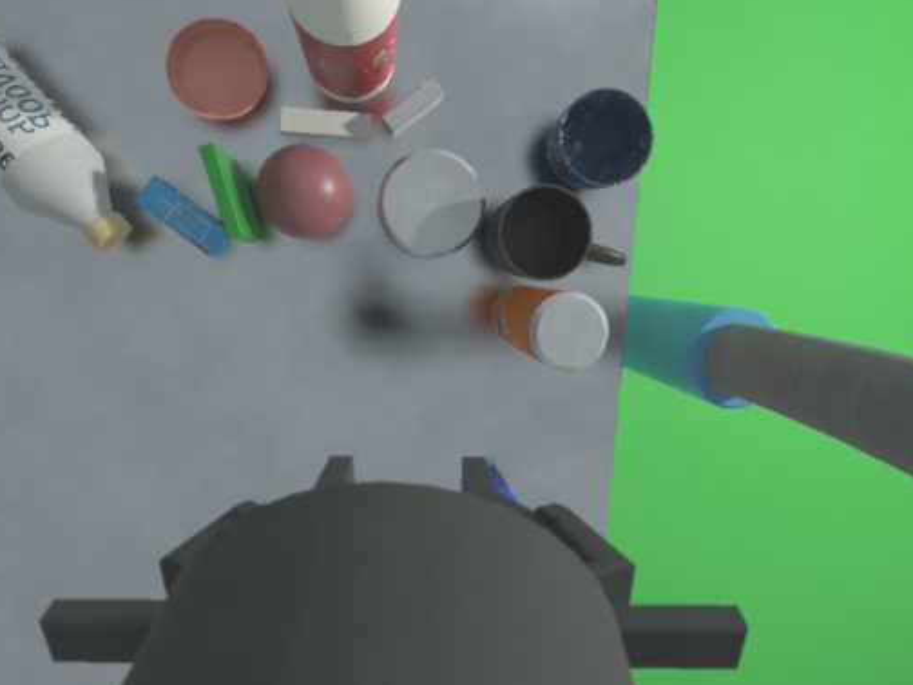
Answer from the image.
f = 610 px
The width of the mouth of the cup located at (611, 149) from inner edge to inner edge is 0.072 meters.
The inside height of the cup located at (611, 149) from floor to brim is 0.048 meters.
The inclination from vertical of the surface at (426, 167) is 90 degrees.
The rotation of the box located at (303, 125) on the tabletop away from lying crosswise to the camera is 3 degrees.
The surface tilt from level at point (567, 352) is 0 degrees.
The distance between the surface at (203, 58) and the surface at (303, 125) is 0.093 meters.
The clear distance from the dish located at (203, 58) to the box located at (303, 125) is 0.015 meters.
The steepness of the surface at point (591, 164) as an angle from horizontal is 0 degrees.
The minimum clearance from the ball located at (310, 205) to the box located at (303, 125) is 0.019 meters.
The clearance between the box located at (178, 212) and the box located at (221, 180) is 0.009 meters.
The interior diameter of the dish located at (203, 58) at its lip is 0.073 meters.
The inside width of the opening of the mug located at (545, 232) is 0.068 meters.
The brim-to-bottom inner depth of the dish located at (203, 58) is 0.017 meters.
